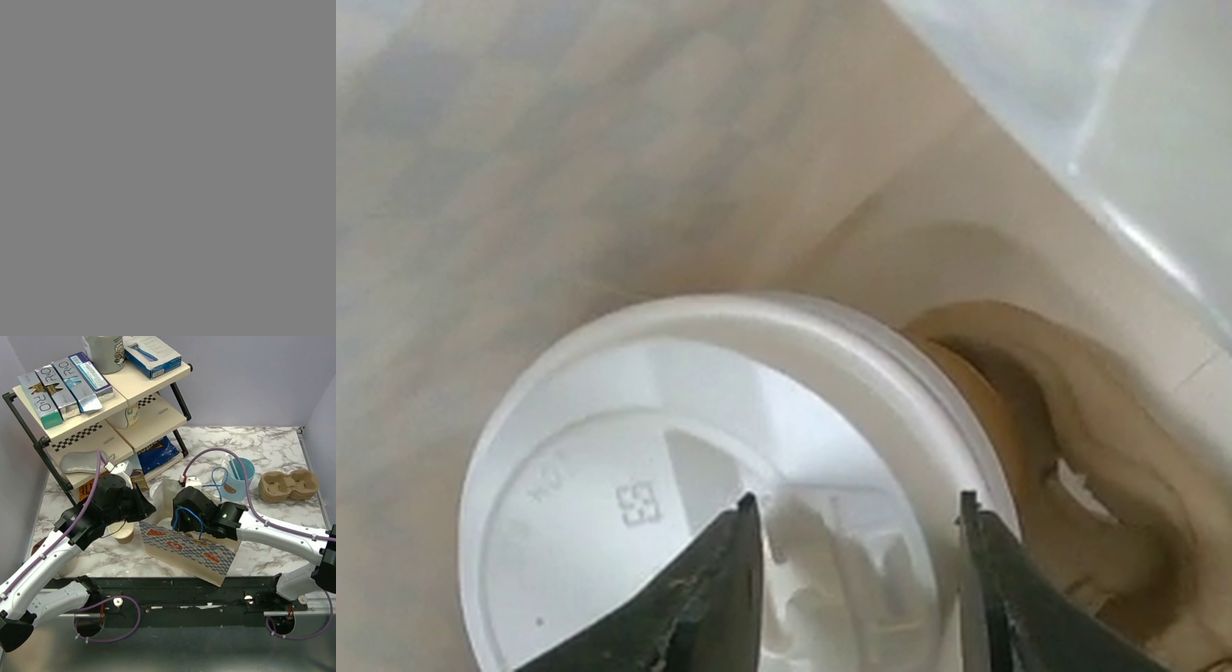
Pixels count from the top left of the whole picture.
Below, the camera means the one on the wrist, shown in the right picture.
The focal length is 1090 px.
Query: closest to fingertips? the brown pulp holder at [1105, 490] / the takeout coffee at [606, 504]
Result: The takeout coffee
